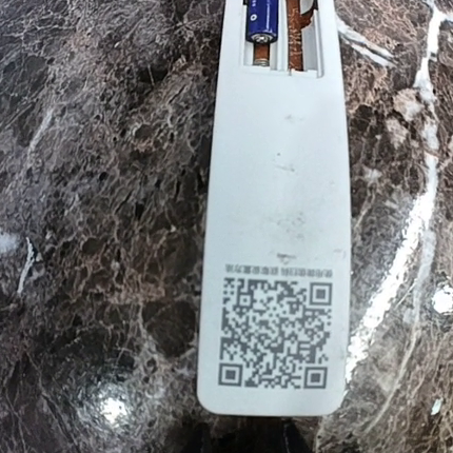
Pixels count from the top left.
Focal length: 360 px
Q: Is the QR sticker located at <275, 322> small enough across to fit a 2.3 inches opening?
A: Yes.
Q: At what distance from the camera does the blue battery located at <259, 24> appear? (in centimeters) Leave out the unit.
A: 9.5
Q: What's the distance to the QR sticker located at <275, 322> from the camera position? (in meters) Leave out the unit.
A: 0.080
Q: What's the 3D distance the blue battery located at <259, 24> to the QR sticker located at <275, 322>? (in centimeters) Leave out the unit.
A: 8.5
